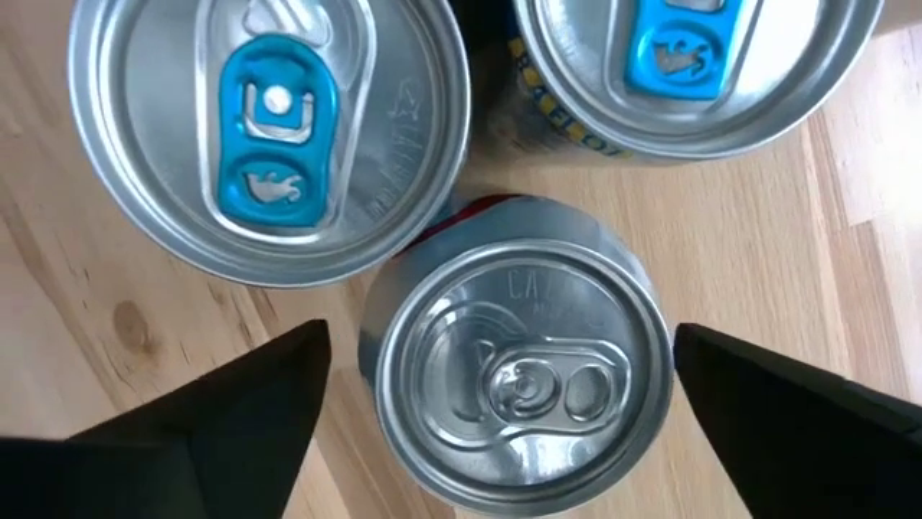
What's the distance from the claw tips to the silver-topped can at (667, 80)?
Roughly 64 millimetres.
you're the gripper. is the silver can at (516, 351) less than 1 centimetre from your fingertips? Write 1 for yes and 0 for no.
0
